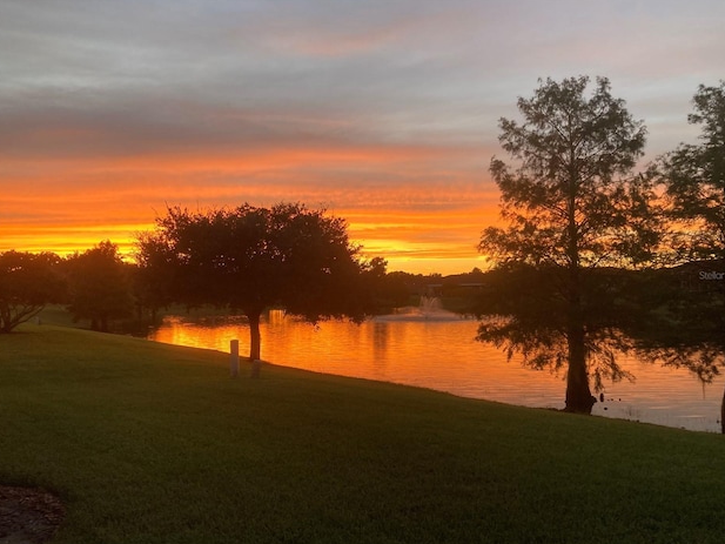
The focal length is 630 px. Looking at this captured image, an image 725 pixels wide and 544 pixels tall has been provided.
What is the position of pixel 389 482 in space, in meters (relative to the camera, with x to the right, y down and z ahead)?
(0.32, 2.47, 7.35)

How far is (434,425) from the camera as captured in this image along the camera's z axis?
10751 millimetres

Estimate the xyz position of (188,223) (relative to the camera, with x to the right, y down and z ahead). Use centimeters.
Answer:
(-692, -191, 2498)

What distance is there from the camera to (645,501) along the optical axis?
22.3ft

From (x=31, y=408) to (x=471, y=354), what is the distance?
28.4 meters

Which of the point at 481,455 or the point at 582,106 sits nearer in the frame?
the point at 481,455

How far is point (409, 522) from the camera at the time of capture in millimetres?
6113

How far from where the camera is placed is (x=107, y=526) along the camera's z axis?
20.5ft

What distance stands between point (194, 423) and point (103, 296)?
55.8m

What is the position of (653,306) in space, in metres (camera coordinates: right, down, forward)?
(9.92, 1.16, 21.21)

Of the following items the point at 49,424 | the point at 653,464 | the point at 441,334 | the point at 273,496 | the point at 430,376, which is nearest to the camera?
the point at 273,496

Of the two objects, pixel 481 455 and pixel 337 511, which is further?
pixel 481 455

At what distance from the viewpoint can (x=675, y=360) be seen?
2135 centimetres

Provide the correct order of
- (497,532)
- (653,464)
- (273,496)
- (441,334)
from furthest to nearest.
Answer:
(441,334)
(653,464)
(273,496)
(497,532)

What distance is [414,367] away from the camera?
32205 mm

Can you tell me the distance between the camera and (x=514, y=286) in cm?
2270

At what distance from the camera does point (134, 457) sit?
8750mm

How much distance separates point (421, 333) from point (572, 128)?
3186cm

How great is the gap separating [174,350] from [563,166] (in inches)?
714

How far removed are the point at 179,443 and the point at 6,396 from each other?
23.1 feet

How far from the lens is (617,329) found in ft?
74.2

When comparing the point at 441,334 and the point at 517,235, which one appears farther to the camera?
the point at 441,334

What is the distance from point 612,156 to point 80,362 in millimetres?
20006
